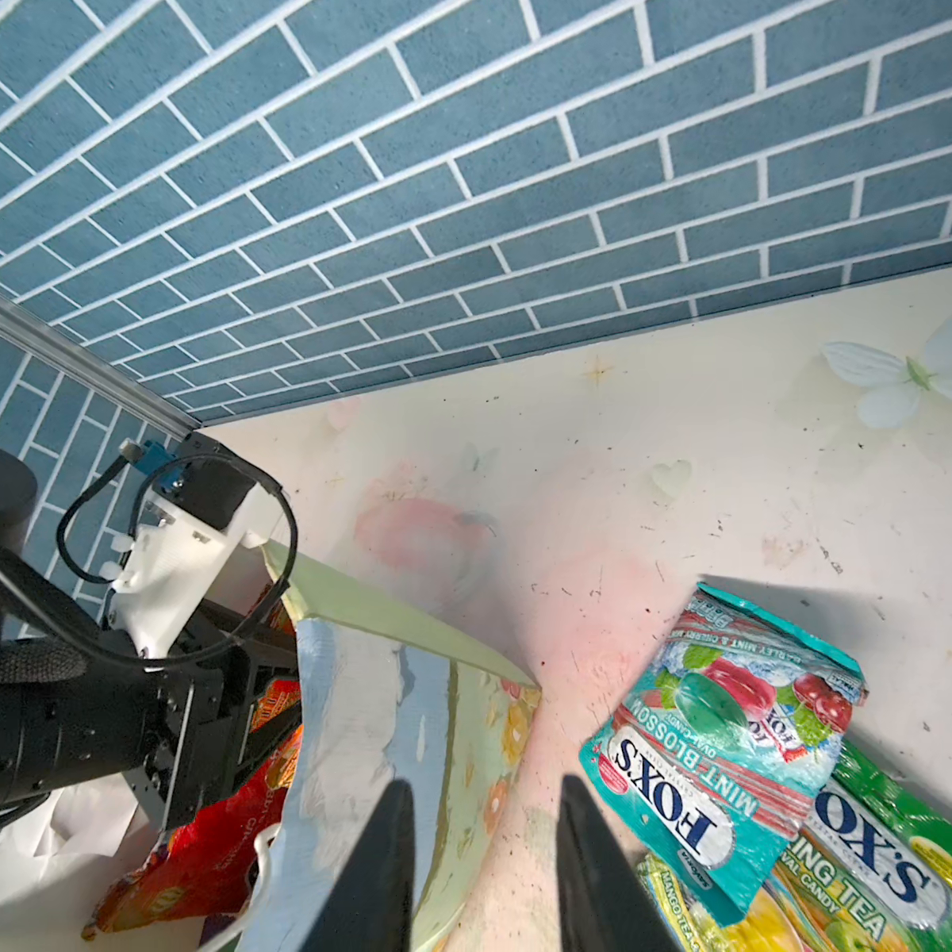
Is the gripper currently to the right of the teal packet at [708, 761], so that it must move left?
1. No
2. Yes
1
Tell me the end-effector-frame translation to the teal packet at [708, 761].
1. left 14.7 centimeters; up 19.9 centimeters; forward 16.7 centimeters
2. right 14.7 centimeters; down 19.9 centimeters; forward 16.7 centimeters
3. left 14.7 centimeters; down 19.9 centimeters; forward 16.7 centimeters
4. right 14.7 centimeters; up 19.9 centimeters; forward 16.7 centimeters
2
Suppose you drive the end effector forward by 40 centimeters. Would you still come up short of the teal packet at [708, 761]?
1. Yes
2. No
2
